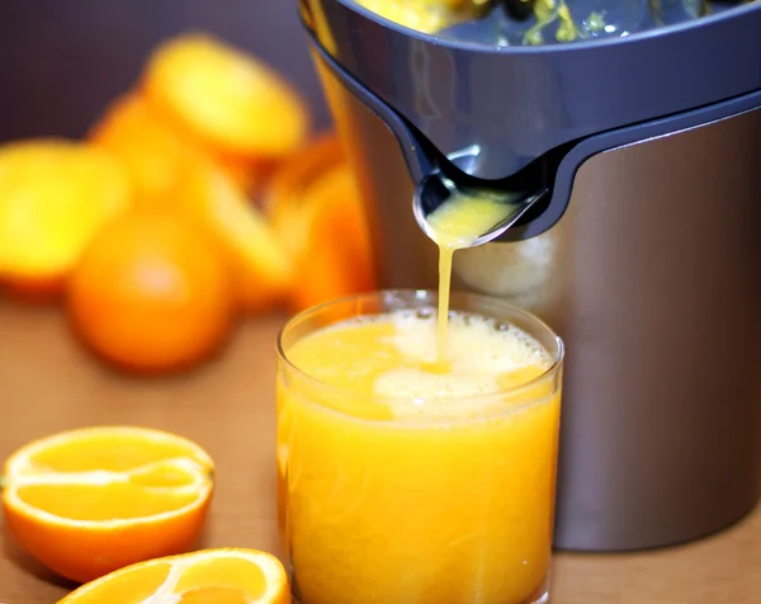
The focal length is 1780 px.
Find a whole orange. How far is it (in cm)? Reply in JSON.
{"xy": [152, 293], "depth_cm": 70.6}
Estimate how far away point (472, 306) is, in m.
0.588
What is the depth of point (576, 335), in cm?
57.6
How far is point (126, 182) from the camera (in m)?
0.796
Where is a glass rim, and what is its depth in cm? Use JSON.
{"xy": [433, 298], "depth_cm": 59.7}
